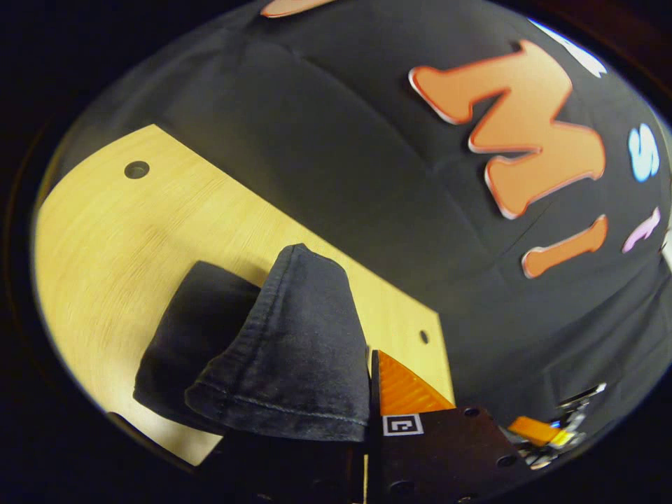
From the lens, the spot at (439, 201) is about 42.0 cm away.
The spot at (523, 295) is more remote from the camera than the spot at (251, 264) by 8.3 cm.
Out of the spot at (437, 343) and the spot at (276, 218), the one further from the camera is the spot at (437, 343).
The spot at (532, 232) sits 38.1 cm from the camera.
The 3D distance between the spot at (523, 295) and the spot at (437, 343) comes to 35.9 cm.
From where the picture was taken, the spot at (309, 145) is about 39.0 cm away.
